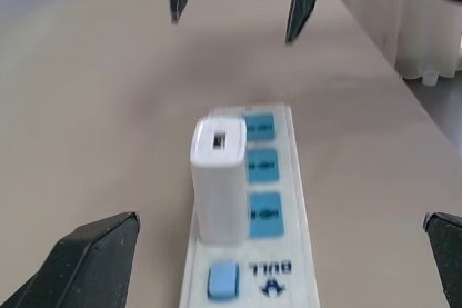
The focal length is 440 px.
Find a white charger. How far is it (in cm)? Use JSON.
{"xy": [217, 178], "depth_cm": 18.2}
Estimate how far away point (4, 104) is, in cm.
42.7
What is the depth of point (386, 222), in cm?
25.1
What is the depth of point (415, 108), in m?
0.342
